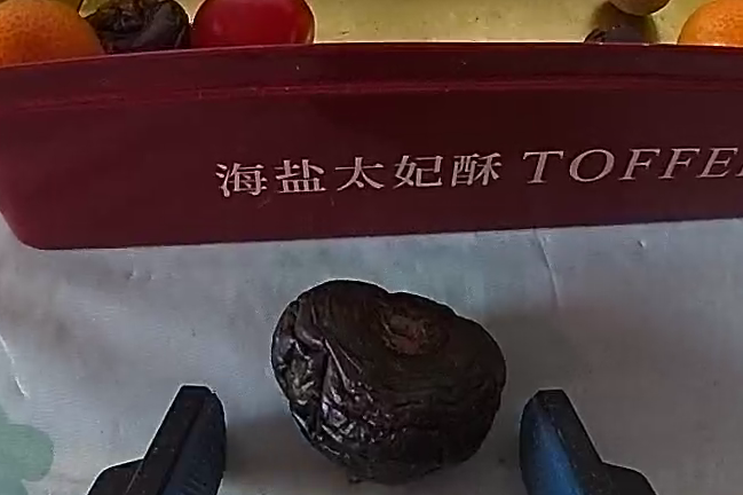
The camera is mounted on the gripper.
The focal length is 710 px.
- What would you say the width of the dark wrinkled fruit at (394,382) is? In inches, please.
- Approximately 1.5 inches.
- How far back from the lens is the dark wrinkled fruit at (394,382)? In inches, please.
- Approximately 4.1 inches.
